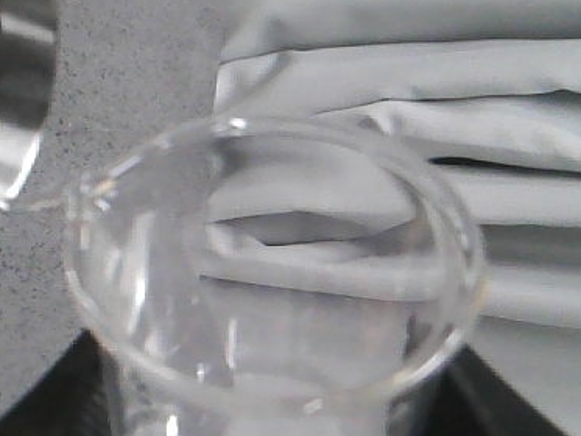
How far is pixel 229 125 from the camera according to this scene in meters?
0.121

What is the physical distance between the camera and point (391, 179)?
0.444 feet

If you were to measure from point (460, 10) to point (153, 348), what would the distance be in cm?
49.4

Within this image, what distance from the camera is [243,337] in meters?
0.114

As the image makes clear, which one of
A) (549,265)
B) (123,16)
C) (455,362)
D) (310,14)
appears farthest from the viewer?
(310,14)

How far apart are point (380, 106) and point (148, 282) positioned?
45.3 centimetres

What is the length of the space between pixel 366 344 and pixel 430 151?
1.419ft

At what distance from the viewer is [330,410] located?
65 millimetres

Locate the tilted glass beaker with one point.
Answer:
(270, 332)

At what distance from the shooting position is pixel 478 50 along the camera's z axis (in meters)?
0.535

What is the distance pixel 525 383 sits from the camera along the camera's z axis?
552 millimetres

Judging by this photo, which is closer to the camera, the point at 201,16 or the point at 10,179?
the point at 10,179

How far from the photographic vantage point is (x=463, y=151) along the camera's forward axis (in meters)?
0.524

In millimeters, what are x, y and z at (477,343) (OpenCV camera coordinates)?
(132, 88, 548)

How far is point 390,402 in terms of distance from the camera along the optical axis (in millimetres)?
76

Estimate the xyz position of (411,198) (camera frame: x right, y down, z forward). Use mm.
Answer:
(21, -3, 132)

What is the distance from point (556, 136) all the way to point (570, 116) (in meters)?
0.019

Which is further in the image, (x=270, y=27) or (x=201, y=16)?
(x=270, y=27)
